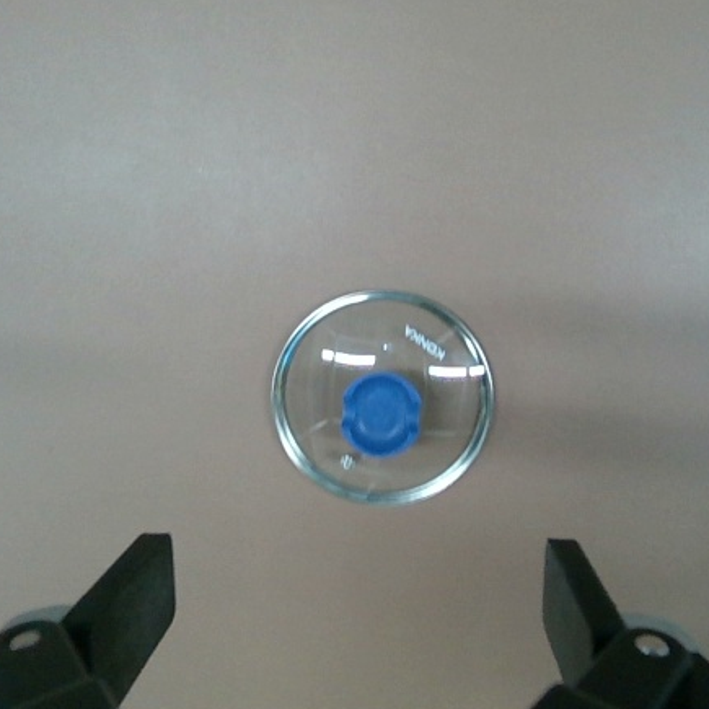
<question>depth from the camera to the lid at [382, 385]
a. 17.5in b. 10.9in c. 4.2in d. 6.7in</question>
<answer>a</answer>
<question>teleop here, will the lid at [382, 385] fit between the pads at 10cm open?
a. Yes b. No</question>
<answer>b</answer>
